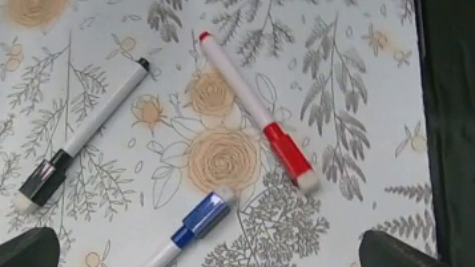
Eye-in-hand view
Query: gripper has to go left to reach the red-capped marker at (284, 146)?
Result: No.
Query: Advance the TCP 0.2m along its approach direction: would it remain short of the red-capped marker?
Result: No.
